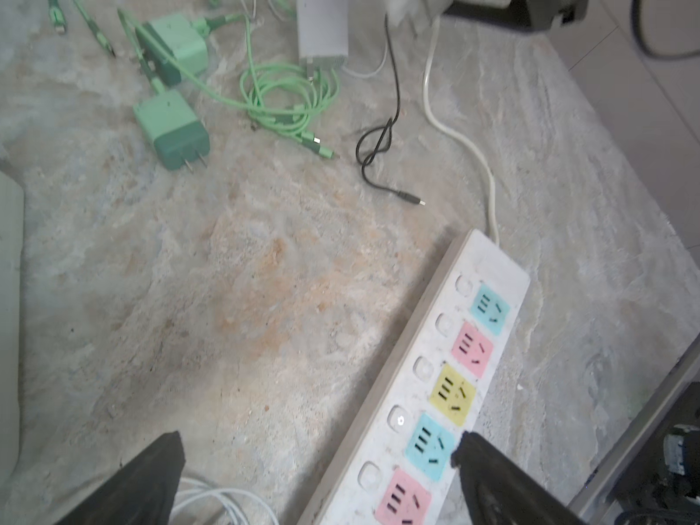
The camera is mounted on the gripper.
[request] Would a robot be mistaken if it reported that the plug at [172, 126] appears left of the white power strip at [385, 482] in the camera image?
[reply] No.
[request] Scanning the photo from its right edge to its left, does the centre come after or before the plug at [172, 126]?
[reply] Before.
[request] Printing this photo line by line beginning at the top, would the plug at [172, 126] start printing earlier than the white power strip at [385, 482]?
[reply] Yes.
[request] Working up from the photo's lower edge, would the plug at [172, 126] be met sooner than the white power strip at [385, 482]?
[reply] No.
